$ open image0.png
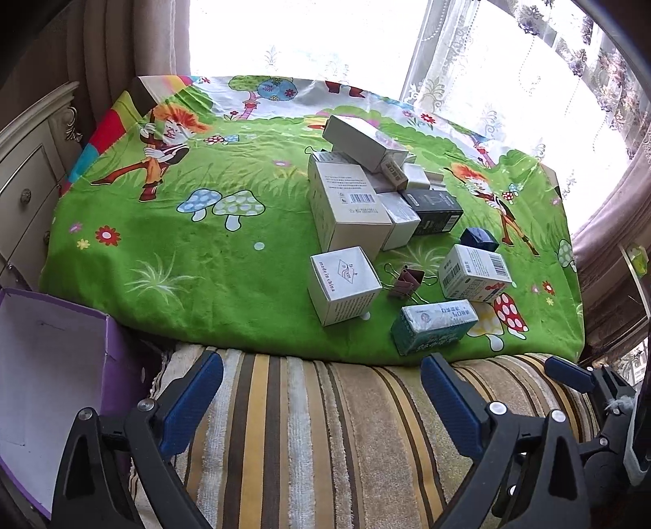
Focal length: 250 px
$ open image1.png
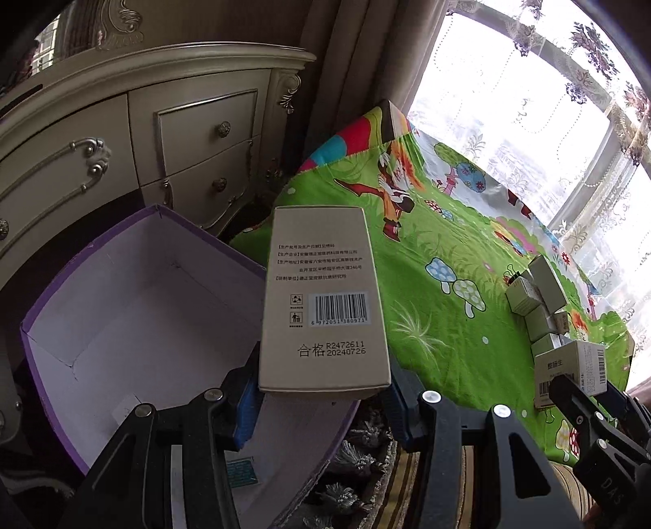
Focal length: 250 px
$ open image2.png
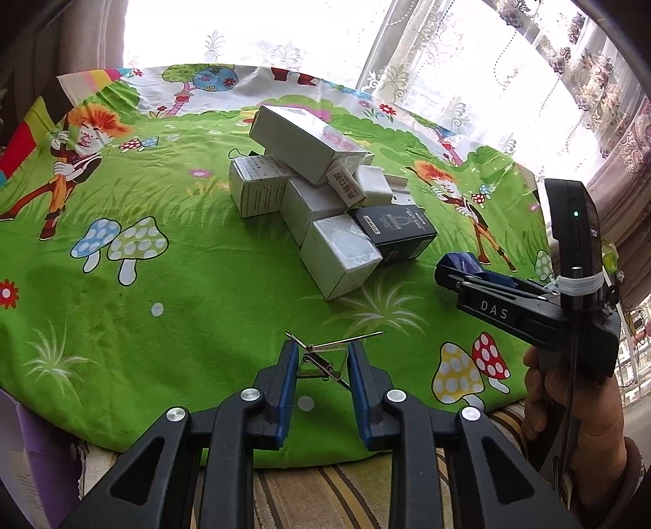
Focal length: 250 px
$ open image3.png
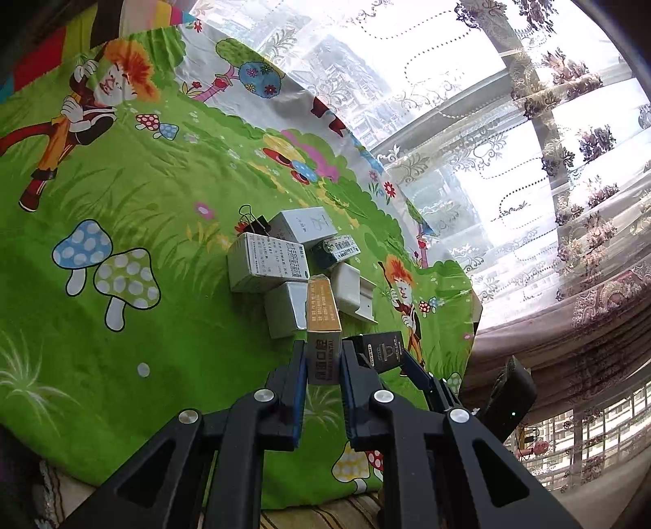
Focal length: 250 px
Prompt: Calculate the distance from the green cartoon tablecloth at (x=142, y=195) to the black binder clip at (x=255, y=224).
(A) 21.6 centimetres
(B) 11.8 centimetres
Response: (B) 11.8 centimetres

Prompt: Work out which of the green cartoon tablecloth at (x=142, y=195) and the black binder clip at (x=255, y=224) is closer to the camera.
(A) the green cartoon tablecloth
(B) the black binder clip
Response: (A) the green cartoon tablecloth

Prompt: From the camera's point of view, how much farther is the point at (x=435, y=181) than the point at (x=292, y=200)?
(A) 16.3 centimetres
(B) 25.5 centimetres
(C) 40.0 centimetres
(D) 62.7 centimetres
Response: (B) 25.5 centimetres

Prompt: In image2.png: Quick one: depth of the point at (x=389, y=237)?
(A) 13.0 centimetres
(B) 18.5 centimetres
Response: (B) 18.5 centimetres

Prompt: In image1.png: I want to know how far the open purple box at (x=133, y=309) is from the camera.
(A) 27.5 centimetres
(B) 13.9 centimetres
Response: (A) 27.5 centimetres

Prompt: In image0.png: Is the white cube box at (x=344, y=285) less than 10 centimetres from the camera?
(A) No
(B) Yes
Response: (A) No

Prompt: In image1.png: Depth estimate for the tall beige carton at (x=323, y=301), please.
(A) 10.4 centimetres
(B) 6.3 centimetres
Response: (A) 10.4 centimetres

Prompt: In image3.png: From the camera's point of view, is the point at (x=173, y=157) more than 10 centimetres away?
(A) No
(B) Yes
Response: (B) Yes

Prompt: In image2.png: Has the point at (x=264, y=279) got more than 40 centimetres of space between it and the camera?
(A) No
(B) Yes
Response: (A) No

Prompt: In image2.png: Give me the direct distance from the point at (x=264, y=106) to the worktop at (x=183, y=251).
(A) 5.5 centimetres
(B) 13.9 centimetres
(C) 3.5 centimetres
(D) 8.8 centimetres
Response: (B) 13.9 centimetres

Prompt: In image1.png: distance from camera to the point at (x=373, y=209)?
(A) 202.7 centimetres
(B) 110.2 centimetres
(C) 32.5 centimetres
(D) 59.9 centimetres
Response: (C) 32.5 centimetres

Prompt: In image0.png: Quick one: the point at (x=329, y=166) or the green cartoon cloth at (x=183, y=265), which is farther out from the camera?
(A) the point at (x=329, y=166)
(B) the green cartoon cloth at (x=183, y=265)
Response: (A) the point at (x=329, y=166)

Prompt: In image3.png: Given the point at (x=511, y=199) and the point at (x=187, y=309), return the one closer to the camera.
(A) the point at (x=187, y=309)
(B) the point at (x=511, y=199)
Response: (A) the point at (x=187, y=309)

